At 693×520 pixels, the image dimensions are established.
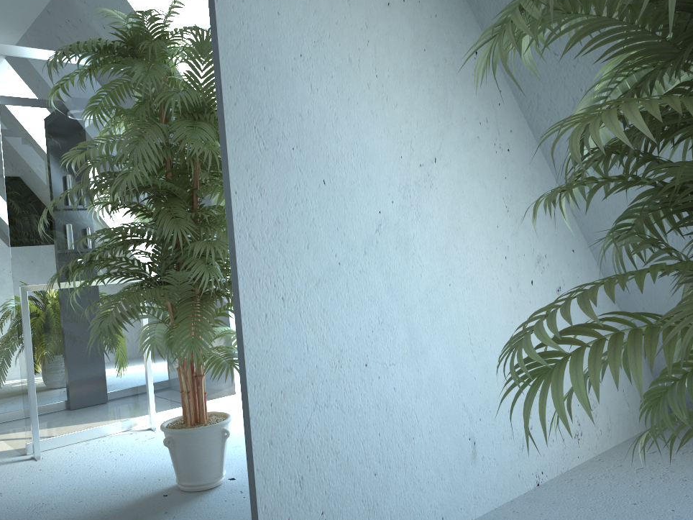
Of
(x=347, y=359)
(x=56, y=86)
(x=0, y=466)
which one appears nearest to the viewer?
(x=0, y=466)

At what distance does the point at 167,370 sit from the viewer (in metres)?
1.43

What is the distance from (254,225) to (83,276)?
42 centimetres

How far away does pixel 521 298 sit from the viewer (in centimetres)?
227

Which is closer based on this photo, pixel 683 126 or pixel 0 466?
pixel 683 126

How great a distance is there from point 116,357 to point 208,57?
0.73 metres

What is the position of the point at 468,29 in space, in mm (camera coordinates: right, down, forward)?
(413, -783, 2151)

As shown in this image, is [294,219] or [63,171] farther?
[294,219]

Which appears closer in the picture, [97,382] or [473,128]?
[97,382]

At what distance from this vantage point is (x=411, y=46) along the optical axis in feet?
6.46

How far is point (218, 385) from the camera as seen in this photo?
4.95 ft

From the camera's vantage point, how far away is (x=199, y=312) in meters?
1.49

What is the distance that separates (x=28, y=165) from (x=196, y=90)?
1.39 feet

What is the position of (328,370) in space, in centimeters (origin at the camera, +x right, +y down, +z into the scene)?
(-5, 29, 170)

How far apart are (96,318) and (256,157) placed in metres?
0.54

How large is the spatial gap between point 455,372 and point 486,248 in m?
0.43

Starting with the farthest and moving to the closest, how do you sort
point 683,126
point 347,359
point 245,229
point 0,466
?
point 347,359, point 245,229, point 0,466, point 683,126

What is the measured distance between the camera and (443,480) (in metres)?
1.96

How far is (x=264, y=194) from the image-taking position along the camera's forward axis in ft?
5.24

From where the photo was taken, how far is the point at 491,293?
216 cm

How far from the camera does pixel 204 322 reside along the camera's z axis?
1.49 metres

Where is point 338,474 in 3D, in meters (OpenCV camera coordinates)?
(-0.02, 0.57, 1.70)

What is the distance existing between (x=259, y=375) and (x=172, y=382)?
218 millimetres
